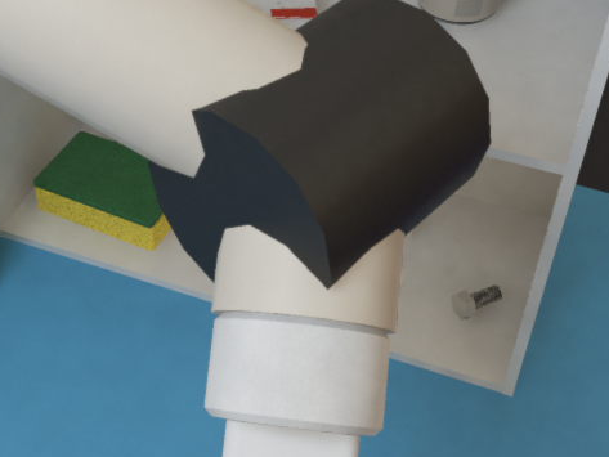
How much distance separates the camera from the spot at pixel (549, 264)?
661mm.
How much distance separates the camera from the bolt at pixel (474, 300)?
781mm.
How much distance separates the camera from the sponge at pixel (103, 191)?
825mm.
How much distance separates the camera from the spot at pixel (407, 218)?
420mm.
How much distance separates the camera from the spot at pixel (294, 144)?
379mm.
